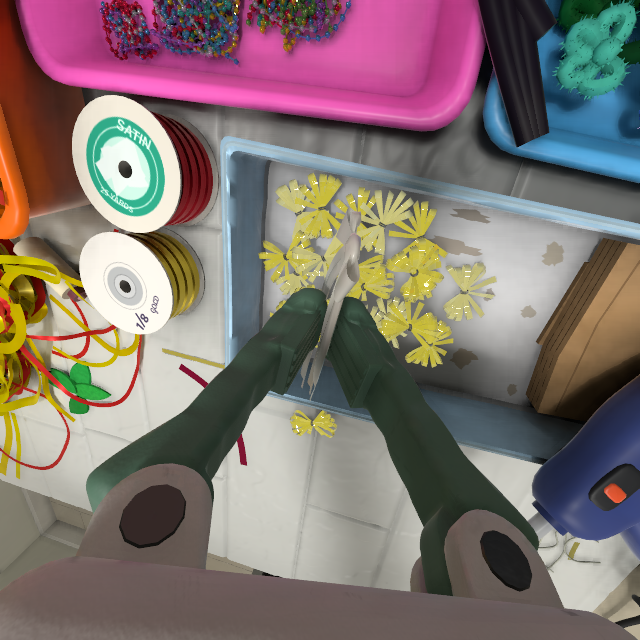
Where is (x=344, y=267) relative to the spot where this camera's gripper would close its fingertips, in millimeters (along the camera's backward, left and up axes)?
(39, -6, 17)

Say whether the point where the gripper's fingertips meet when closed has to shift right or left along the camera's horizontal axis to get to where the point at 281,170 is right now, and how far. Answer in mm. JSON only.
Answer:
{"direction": "left", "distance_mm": 23}

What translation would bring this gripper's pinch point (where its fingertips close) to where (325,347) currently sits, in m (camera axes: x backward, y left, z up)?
(0.026, 0.000, -0.011)

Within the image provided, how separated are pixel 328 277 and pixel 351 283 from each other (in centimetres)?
4.3

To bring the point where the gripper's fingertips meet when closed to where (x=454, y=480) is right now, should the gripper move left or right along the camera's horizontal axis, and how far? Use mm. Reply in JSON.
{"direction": "right", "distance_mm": 30}

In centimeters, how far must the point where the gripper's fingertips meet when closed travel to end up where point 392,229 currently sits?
6.7

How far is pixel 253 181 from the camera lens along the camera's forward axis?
15.0 centimetres

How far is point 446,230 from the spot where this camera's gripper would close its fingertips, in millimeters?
83

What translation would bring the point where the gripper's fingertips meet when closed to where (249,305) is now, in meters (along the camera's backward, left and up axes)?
(-0.038, 0.043, 0.008)

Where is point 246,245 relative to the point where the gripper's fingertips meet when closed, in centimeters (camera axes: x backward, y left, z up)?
(-2.0, 4.0, 3.8)

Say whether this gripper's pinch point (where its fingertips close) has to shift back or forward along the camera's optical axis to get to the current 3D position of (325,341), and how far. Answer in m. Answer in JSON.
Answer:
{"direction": "back", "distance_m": 0.026}

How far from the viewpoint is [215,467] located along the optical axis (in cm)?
7.2

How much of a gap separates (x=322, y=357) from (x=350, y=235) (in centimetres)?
4.5

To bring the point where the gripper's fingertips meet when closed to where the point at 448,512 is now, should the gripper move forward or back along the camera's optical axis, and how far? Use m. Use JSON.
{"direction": "back", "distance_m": 0.067}

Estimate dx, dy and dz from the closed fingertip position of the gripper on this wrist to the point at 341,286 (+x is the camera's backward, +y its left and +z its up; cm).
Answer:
(4.4, -0.5, 1.0)

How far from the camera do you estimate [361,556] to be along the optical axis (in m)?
0.281

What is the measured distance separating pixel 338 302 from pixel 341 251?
3.0 cm

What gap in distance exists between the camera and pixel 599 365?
0.483 feet

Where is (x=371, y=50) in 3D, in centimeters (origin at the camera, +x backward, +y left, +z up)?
(-13.6, -2.3, 12.3)

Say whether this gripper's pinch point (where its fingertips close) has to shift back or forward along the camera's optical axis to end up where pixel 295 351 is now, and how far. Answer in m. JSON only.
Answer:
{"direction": "back", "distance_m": 0.040}
